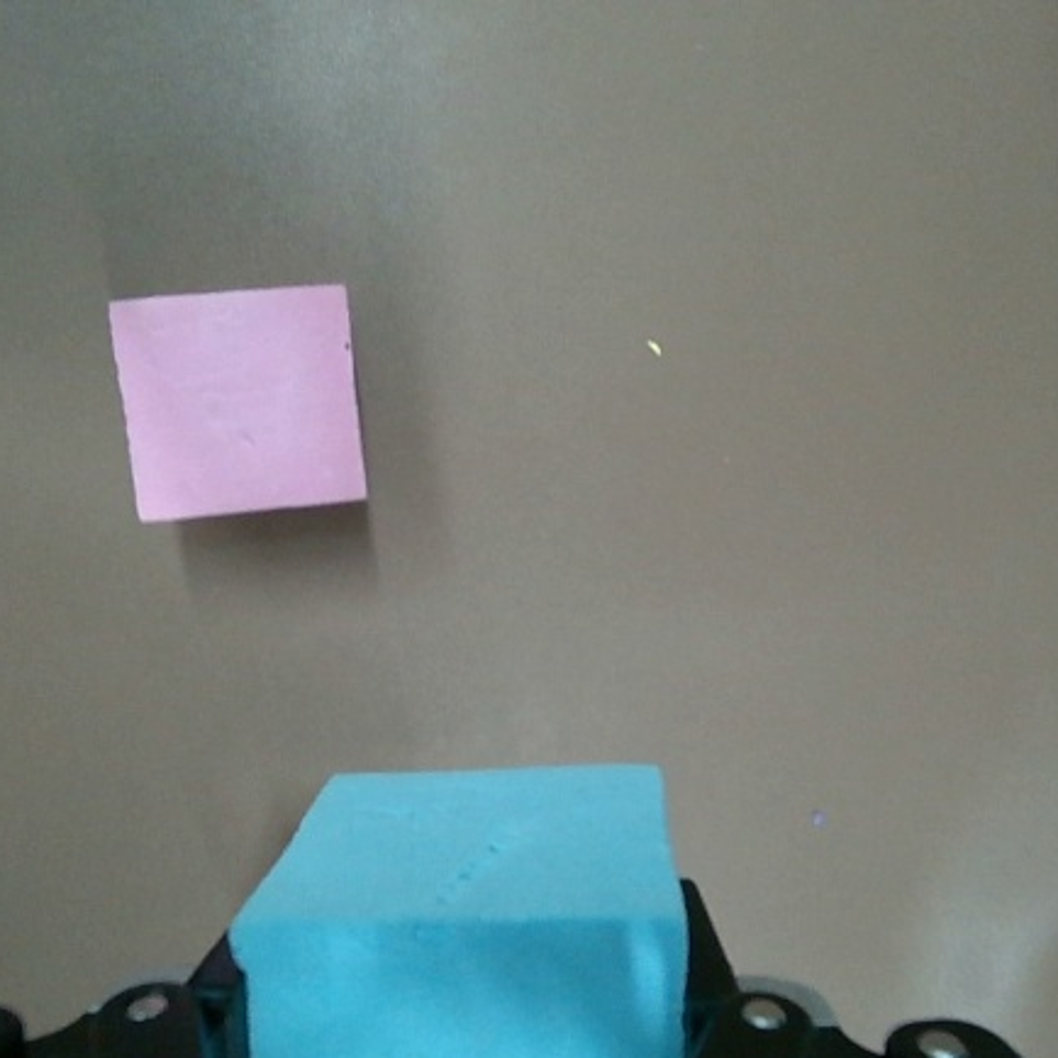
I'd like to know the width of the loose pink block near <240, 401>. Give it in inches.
Somewhere near 2.4 in.

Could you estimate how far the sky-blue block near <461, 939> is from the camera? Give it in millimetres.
Close to 118 mm.

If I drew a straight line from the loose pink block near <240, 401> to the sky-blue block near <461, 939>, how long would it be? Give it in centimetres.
About 18.4 cm.

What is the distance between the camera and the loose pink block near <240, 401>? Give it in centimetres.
I'd estimate 25.7 cm.

